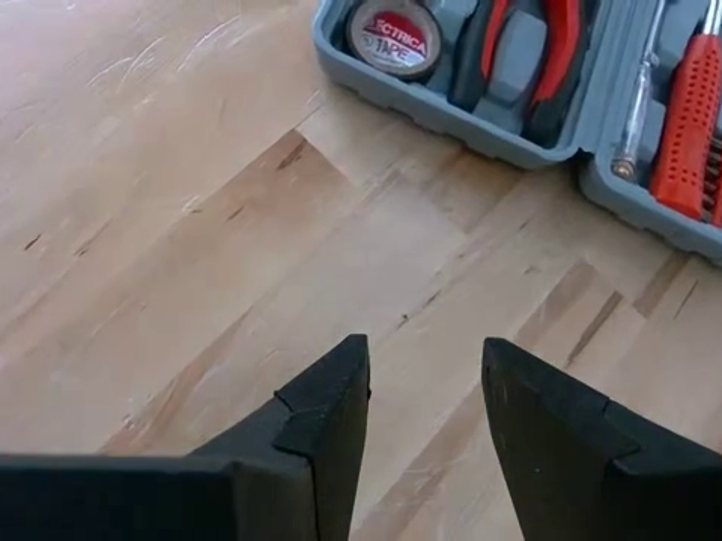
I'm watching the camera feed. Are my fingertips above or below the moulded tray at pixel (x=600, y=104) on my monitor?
below
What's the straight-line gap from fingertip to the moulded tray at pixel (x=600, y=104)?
0.172m
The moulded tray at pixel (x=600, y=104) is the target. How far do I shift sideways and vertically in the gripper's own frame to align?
0.090m right, 0.053m up
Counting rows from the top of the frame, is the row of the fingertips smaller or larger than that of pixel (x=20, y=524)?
smaller
